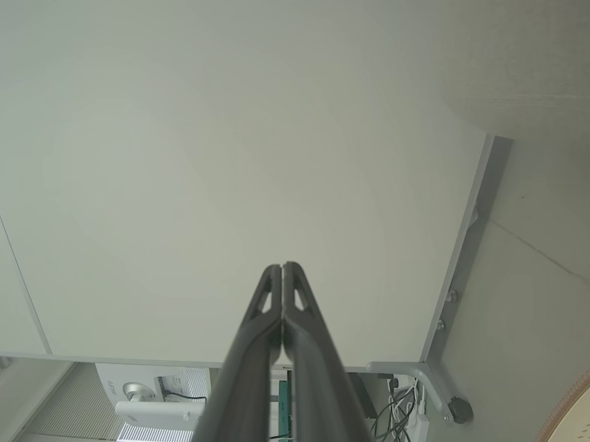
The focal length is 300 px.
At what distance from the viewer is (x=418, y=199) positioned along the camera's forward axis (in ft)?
2.32

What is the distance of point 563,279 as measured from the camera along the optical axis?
1.784ft

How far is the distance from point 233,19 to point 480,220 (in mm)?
701

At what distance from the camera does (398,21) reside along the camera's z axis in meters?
0.56

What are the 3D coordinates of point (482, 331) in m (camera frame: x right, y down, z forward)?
(0.463, 0.275, 0.770)

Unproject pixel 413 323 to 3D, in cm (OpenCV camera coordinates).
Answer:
(32.4, 28.2, 84.7)

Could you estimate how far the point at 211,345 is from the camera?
2.726 ft

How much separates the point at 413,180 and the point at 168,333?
2.408 ft

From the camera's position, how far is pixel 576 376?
510 millimetres

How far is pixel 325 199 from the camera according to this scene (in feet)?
2.28

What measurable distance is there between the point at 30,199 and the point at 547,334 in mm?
1094

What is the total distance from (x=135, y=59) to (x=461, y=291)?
0.95m

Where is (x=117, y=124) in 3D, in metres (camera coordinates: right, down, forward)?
(-0.364, -0.198, 0.597)

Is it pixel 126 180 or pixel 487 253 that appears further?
pixel 487 253

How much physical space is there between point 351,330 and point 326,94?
61.2cm

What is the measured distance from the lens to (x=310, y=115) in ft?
2.04

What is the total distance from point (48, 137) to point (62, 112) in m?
0.07

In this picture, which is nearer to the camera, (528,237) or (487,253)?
(528,237)

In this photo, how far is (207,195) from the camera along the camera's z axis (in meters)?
0.67

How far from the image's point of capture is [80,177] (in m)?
0.63

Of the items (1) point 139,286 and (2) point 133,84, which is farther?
(1) point 139,286
